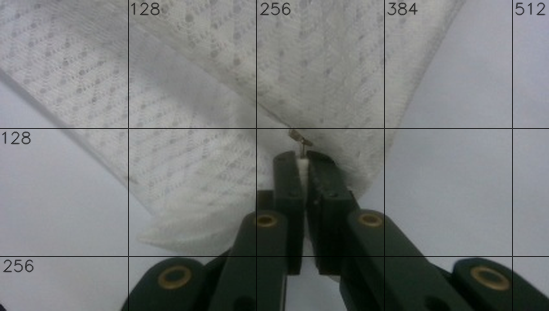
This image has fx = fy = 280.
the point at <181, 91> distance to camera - 0.135 m
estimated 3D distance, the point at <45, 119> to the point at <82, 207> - 0.048 m
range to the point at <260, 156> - 0.127 m
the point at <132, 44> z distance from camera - 0.139 m
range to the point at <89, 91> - 0.136 m
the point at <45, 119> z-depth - 0.140 m
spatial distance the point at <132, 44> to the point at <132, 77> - 0.016 m
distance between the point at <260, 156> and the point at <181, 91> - 0.050 m
